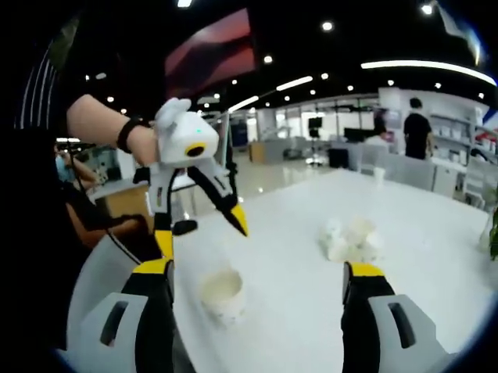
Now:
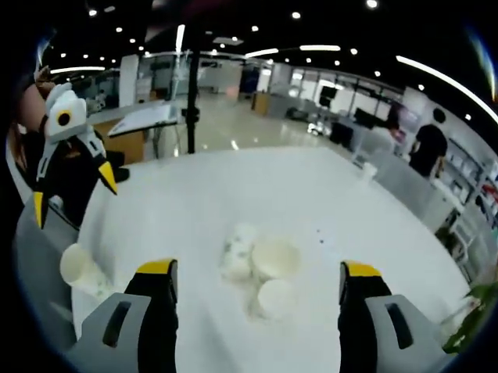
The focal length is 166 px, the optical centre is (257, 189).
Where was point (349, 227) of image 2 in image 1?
[384, 212]
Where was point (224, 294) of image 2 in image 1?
[338, 270]
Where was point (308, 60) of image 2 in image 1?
[287, 98]
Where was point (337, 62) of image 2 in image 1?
[312, 92]
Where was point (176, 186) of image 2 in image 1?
[251, 223]
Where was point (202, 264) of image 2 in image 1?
[312, 260]
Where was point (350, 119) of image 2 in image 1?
[341, 140]
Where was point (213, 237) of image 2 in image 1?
[306, 243]
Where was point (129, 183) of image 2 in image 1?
[201, 231]
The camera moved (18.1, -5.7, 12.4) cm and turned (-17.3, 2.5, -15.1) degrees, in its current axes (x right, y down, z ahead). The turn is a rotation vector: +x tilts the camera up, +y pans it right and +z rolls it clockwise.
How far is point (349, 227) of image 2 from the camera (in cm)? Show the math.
In image 1: (384, 212)
Lens distortion: too large to triangulate
Depth ≈ 41.2 cm
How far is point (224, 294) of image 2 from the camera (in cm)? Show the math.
In image 1: (338, 270)
Lens distortion: too large to triangulate
Depth ≈ 23.4 cm
